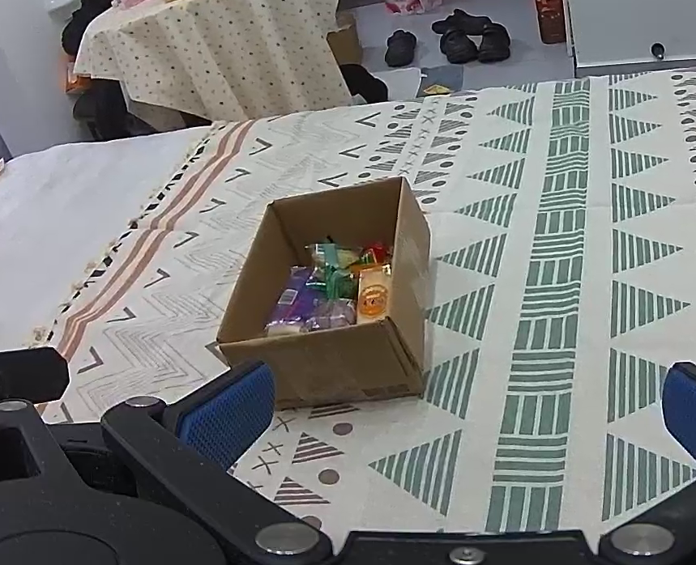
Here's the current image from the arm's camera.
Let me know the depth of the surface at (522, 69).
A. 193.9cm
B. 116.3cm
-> A. 193.9cm
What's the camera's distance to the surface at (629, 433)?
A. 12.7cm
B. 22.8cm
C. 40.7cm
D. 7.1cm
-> C. 40.7cm
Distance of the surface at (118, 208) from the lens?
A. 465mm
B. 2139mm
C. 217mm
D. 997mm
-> D. 997mm
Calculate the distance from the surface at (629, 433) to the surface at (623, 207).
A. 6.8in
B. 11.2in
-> B. 11.2in
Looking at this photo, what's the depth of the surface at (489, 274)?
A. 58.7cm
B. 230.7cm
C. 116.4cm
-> A. 58.7cm
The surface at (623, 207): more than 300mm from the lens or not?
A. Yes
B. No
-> A. Yes
